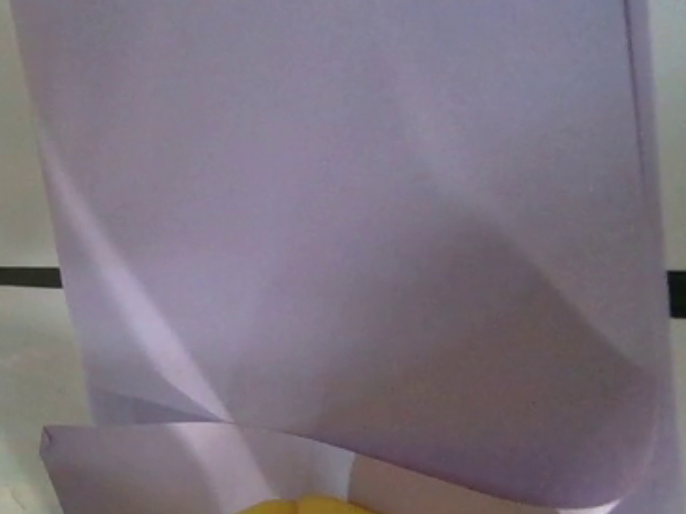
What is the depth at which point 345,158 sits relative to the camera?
84 millimetres

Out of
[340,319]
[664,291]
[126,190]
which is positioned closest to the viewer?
[664,291]

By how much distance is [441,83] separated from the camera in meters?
0.07

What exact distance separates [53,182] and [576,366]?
0.10m

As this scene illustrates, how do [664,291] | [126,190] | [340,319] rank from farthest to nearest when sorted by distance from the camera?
[126,190] → [340,319] → [664,291]

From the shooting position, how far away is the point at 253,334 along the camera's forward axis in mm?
99

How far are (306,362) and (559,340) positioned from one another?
0.03m

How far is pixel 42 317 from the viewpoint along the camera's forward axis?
0.14 metres

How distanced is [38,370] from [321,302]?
8.3 cm

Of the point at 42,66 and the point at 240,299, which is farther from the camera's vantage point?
the point at 42,66

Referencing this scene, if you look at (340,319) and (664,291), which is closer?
(664,291)

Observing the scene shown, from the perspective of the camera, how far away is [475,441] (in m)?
0.08

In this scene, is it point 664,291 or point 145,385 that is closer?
point 664,291

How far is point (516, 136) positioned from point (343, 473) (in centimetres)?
4.5

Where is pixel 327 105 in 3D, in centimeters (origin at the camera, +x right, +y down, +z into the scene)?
(-0.2, -1.7, 8.5)

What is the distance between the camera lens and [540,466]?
73 mm

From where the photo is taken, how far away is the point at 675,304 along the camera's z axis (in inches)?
2.49

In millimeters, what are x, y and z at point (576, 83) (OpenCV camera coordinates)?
(20, -15, 66)

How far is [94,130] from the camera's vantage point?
0.383ft

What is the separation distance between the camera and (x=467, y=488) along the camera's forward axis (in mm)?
79

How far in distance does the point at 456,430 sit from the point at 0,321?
0.11 metres

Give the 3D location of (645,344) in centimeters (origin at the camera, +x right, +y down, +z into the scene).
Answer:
(2.6, 0.7, 6.5)
